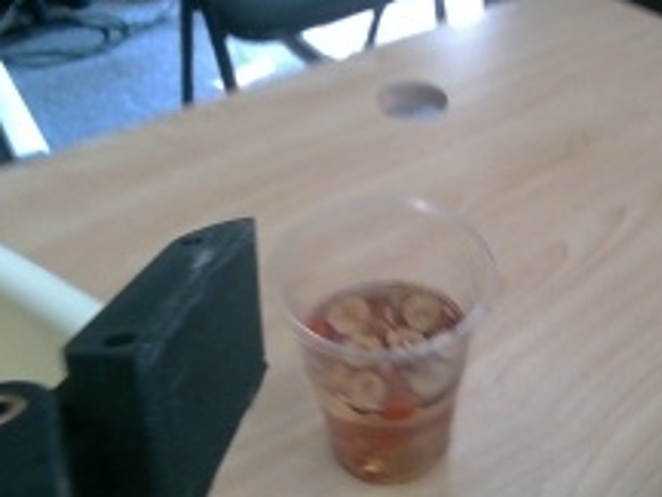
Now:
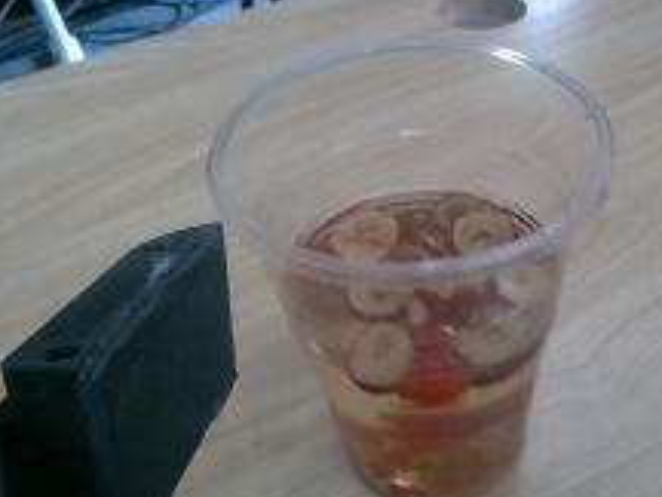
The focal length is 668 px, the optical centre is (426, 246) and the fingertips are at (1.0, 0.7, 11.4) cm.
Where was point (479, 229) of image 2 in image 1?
[420, 310]
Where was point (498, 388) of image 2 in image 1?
[434, 408]
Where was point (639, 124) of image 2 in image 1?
[531, 204]
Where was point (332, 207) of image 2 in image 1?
[326, 293]
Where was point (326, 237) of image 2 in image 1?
[324, 316]
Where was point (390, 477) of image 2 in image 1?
[365, 465]
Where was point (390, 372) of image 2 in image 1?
[369, 400]
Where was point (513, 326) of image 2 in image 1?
[442, 371]
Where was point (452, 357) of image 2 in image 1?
[406, 390]
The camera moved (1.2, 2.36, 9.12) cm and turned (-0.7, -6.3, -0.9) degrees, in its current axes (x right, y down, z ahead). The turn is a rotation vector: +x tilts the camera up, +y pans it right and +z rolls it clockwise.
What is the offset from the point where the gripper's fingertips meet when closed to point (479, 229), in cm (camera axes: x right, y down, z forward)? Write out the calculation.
Match in image 1: (420, 310)
Lens distortion: small
Without the rotation = (420, 310) rotated by (0.7, 6.3, 0.9) degrees = (493, 303)
Parallax in y = 303 - 229 = 74 px
Pixels from centre = 303 - 246 = 57 px
Depth = (focal length × move down - pixels from centre × move ahead) / parallax = (668 × 2.36 - 57 × 9.12) / 74 = (1576.48 - 519.84) / 74 = 1056.64 / 74 = 14.3 cm
Right of the camera = (x - centre x) × depth / focal length = (479 - 426) × 14.3 / 668 = 1.1 cm
Down from the camera = (y - centre y) × depth / focal length = (229 - 246) × 14.3 / 668 = -0.4 cm
Offset = (right, down, depth) - fingertips = (1.1, -0.4, 14.3) - (1.0, 0.7, 11.4) = (0.1, -1.1, 2.9) cm
If I closed now, would that point be between the fingertips? no
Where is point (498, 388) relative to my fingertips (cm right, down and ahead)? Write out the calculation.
Match in image 1: (434, 408)
Lens distortion: small, but the point shifts too little to triangulate reliably
Estimated depth ≈ 13.1 cm
Right of the camera = (x - centre x) × depth / focal length = (498 - 426) × 13.1 / 668 = 1.4 cm
Down from the camera = (y - centre y) × depth / focal length = (388 - 246) × 13.1 / 668 = 2.8 cm
Offset = (right, down, depth) - fingertips = (1.4, 2.8, 13.1) - (1.0, 0.7, 11.4) = (0.4, 2.1, 1.7) cm
If I closed now, would that point be between the fingertips? no
